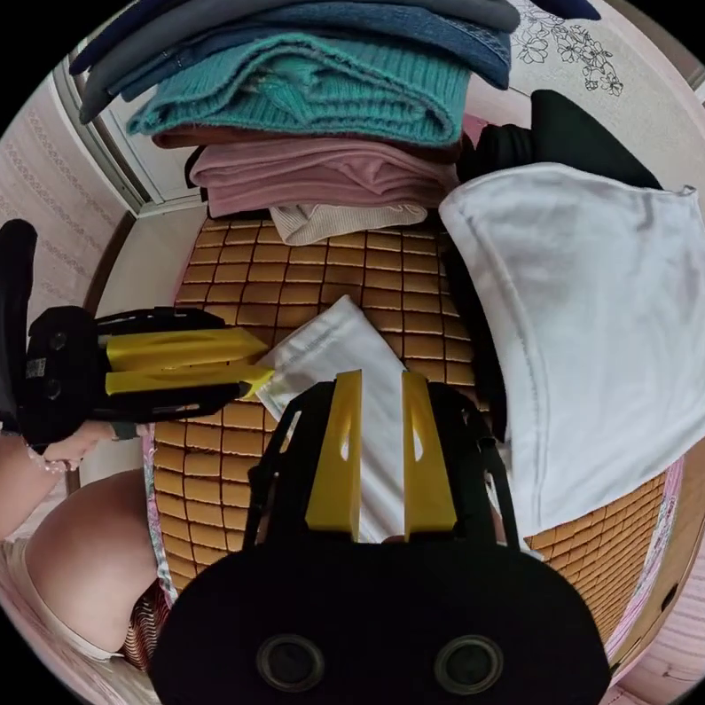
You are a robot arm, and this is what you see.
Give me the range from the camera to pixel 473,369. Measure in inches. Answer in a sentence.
The z-distance from the camera to pixel 473,369 is 9.9 in.
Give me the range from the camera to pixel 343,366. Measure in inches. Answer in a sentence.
The z-distance from the camera to pixel 343,366 is 9.5 in.
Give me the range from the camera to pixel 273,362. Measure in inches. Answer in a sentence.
The z-distance from the camera to pixel 273,362 is 9.6 in.
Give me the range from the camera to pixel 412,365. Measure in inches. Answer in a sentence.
The z-distance from the camera to pixel 412,365 is 9.9 in.
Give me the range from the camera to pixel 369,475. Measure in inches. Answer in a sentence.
The z-distance from the camera to pixel 369,475 is 9.0 in.
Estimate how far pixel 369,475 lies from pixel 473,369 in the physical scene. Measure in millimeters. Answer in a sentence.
As the crow flies, pixel 473,369 to pixel 369,475 is 160 mm.
